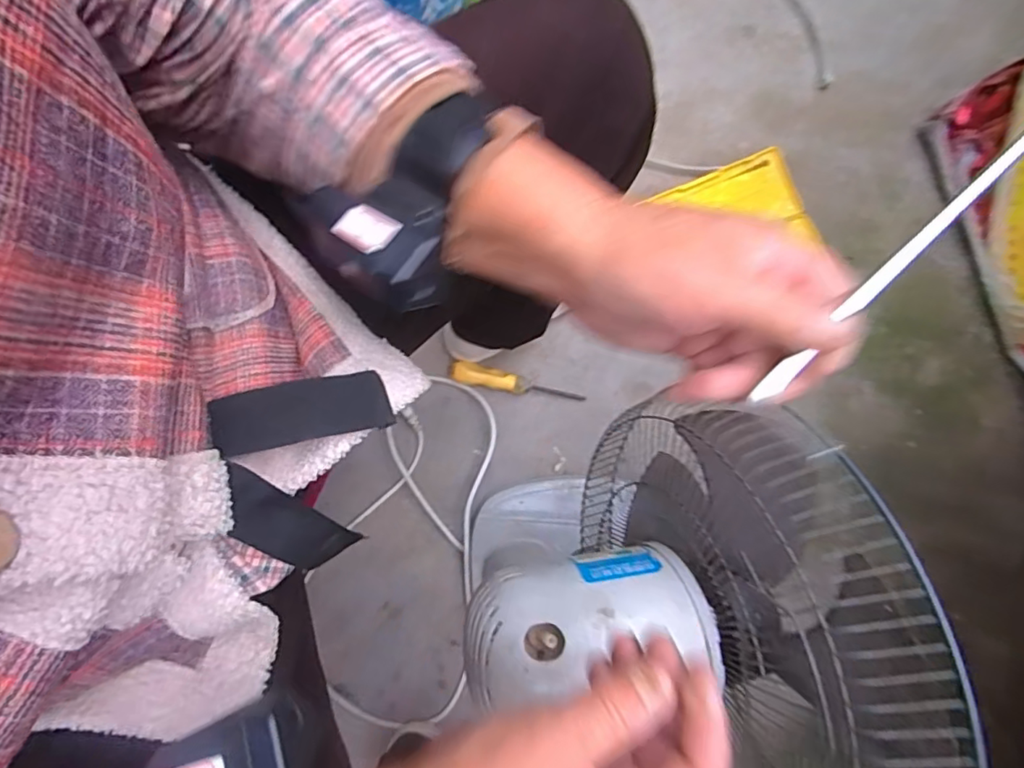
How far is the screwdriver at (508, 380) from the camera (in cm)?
73.1
